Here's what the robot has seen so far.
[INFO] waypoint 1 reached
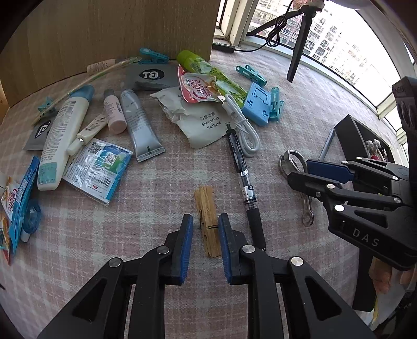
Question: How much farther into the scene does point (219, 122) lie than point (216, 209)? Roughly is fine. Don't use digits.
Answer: three centimetres

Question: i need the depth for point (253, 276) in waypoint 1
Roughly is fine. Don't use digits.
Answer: six centimetres

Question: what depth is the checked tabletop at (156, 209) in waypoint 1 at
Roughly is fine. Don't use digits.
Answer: fifteen centimetres

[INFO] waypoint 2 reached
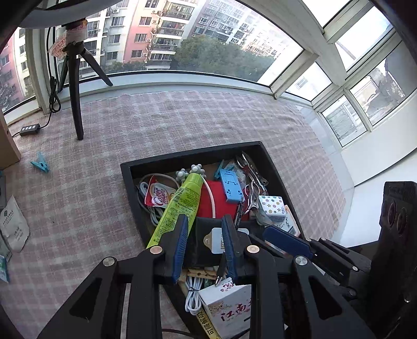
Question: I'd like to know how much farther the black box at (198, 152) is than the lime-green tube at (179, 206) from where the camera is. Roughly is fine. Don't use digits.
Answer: six centimetres

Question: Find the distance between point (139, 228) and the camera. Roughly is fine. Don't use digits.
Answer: nineteen centimetres

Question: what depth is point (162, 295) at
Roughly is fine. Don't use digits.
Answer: twenty centimetres

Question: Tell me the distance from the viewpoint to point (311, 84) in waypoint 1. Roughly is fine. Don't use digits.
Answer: thirty-two centimetres

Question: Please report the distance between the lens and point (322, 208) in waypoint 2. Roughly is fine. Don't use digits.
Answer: forty-nine centimetres

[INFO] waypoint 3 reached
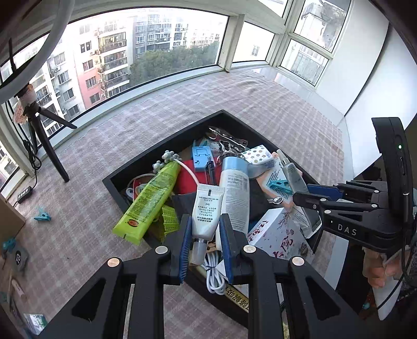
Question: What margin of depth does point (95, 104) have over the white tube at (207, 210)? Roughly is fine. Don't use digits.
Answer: twenty-four centimetres

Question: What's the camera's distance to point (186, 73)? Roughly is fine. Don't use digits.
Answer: fifty-six centimetres

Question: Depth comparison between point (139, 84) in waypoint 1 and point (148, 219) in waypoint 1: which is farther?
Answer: point (139, 84) in waypoint 1

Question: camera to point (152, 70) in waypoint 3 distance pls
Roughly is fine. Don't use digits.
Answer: forty-four centimetres

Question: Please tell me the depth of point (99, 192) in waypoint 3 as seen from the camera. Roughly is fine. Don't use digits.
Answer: twenty-six centimetres

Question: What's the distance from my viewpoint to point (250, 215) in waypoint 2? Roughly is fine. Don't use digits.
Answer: twenty-six centimetres

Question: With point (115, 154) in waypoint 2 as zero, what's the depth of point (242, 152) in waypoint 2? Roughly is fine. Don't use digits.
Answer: nine centimetres

